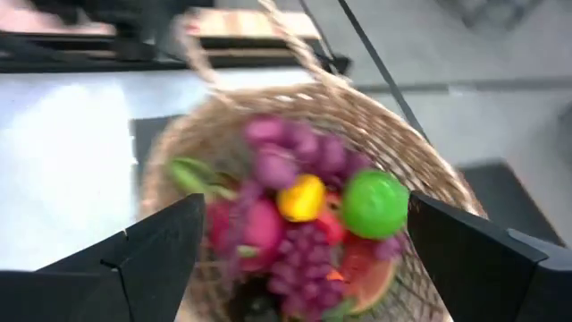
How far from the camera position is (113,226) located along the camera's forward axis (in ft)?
1.257

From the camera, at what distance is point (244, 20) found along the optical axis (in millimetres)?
668

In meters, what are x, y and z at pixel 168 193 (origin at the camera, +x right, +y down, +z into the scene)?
(-0.111, 0.032, 0.276)

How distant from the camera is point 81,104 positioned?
1.539 ft

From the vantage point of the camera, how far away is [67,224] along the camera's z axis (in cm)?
37.2

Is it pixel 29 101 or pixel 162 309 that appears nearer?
pixel 162 309

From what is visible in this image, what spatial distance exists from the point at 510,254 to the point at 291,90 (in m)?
0.266

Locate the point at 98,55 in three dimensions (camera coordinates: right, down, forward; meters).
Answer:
(-0.336, -0.189, 0.518)

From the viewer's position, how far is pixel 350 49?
6.628 ft

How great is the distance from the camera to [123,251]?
0.211ft

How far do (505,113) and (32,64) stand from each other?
8.295ft

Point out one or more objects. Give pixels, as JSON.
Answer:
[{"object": "lemon", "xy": [302, 197]}, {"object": "pink dragon fruit", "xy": [250, 223]}, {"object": "green apple", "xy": [374, 205]}, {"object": "watermelon slice", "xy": [366, 267]}]

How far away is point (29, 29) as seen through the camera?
51.5cm

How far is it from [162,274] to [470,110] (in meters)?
2.325

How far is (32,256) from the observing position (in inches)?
13.62

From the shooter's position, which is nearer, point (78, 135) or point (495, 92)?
point (78, 135)

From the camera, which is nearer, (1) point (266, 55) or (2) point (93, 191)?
(2) point (93, 191)

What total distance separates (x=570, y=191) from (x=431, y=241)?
93.64 inches
